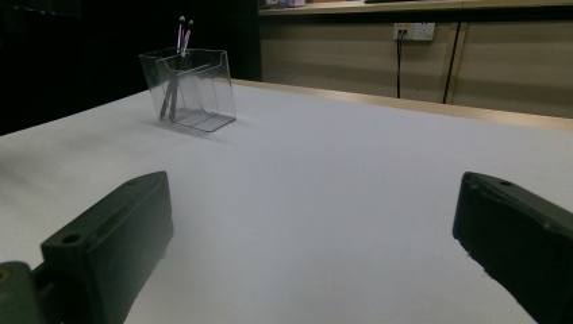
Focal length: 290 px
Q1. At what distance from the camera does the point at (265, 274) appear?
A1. 7.9 inches.

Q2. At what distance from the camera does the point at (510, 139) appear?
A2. 13.0 inches.

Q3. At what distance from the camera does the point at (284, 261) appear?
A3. 8.2 inches.

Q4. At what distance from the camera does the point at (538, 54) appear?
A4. 45.1 inches.

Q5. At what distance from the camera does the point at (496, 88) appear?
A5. 50.0 inches.

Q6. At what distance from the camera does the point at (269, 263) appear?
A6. 8.2 inches.

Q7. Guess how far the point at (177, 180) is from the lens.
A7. 12.3 inches.

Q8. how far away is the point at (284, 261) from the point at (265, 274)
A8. 0.7 inches.

